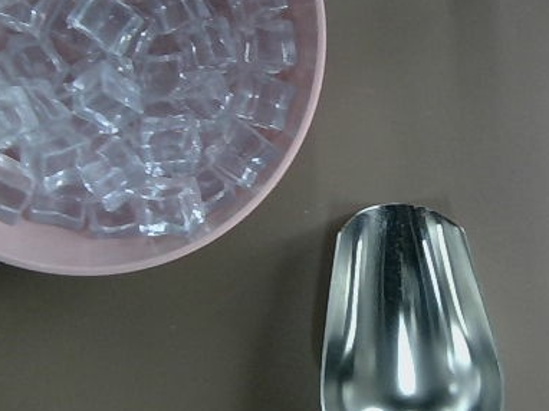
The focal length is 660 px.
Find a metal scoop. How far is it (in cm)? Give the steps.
Location: (413, 384)
Edges: (322, 375), (500, 375)
Size in pixels = 500 - 322 = 178 px
Physical size ~ 10.1 cm
Distance = focal length * physical size / size in pixels = 660 * 10.1 / 178 = 37.4 cm
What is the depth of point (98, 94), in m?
0.33
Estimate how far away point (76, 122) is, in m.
0.33
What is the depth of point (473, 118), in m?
0.39
